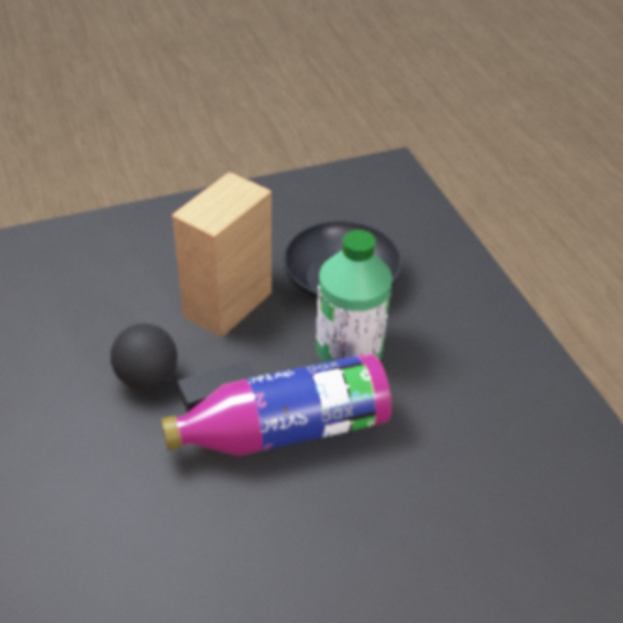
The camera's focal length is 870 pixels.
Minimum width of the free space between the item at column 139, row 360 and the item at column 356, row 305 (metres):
0.145
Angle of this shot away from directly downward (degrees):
46
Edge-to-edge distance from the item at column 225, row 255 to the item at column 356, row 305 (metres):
0.081
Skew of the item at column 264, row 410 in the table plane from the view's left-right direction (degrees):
18
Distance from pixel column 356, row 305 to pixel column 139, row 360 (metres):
0.213
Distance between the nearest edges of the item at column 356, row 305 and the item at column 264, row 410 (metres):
0.019
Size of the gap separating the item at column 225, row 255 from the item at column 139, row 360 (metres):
0.057
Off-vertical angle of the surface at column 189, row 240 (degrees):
0
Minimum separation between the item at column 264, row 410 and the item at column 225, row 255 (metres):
0.104
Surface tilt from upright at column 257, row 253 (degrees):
0
